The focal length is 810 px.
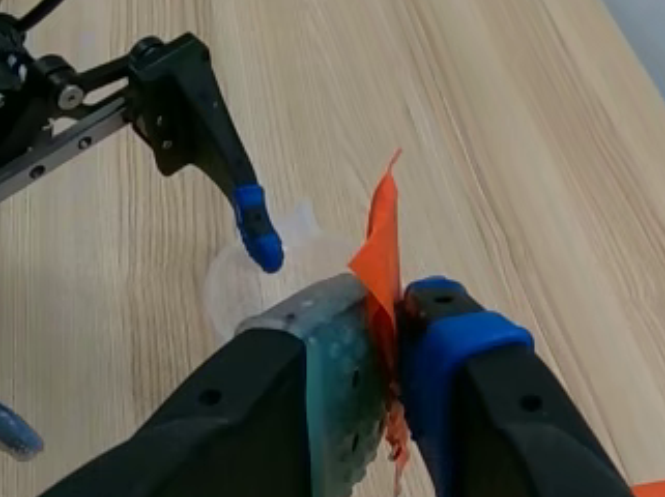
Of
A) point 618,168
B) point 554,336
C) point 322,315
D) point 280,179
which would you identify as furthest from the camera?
point 618,168

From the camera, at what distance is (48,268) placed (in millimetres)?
520

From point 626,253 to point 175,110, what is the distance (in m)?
0.39

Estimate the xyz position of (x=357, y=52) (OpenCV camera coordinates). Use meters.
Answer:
(0.023, -0.165, 0.701)

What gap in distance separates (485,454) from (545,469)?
1.5 cm

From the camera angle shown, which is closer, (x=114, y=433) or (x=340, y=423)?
(x=340, y=423)

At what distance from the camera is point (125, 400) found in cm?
46.7

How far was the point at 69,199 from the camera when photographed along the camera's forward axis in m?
0.56

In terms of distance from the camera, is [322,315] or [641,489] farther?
[641,489]

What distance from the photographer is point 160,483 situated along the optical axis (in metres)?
0.07

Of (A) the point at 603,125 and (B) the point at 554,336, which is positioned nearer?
(B) the point at 554,336

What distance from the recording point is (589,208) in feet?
2.02

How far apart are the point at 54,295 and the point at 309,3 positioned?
14.32 inches

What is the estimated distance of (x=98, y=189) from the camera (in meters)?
0.57

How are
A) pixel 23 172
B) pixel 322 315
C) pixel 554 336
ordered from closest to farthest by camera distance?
pixel 322 315, pixel 23 172, pixel 554 336

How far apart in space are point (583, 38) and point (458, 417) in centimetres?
73.9

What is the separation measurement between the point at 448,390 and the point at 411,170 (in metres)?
0.52

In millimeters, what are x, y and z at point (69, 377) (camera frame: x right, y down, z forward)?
(-143, 72, 473)

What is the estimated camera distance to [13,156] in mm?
314

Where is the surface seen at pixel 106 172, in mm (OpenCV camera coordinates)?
(-148, -50, 576)

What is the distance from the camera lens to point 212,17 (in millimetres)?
703

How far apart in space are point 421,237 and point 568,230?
11.6 cm

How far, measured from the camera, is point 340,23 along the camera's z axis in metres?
0.72
